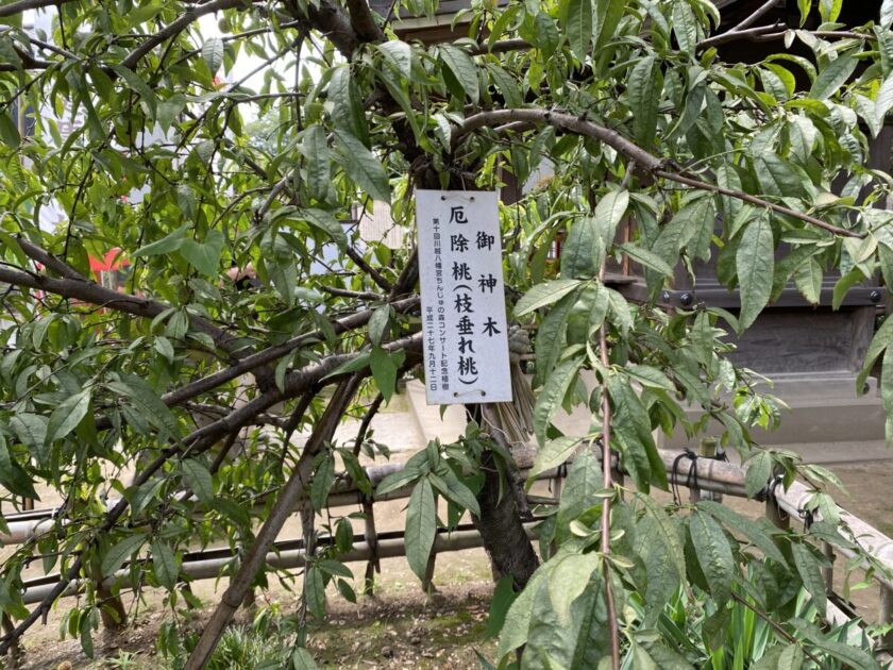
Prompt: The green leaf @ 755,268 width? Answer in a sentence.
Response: The green leaf @ 755,268 is roughly 0.04 m across.

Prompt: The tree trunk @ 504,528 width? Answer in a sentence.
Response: The tree trunk @ 504,528 is roughly 0.07 m across.

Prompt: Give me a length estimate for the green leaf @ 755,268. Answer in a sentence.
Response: Tip to tip, the green leaf @ 755,268 measures about 0.12 m.

